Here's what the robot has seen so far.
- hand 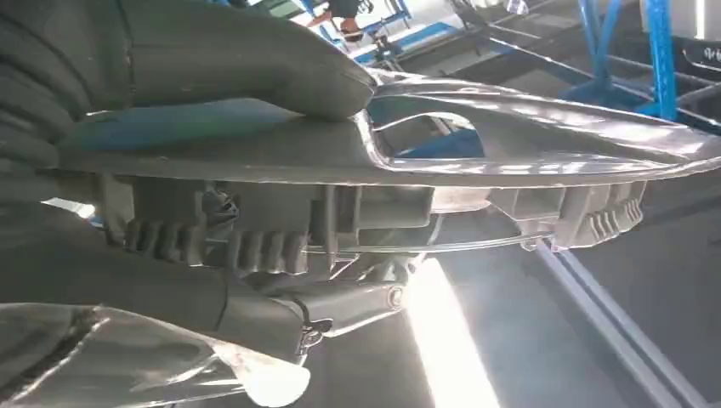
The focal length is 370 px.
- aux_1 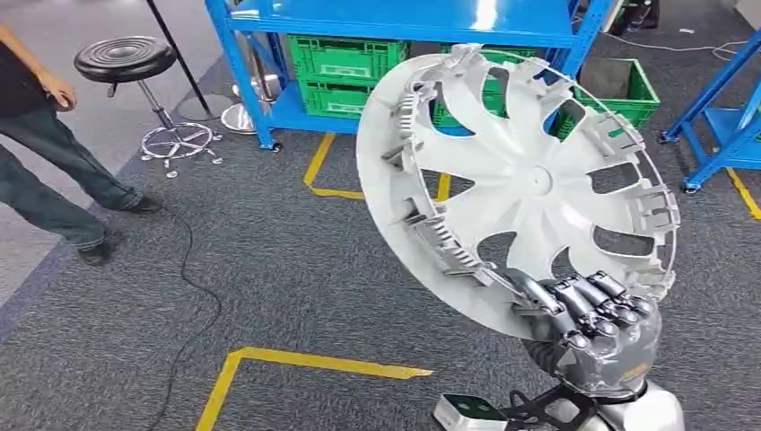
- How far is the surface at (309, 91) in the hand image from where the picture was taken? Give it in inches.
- roughly 3.3 inches
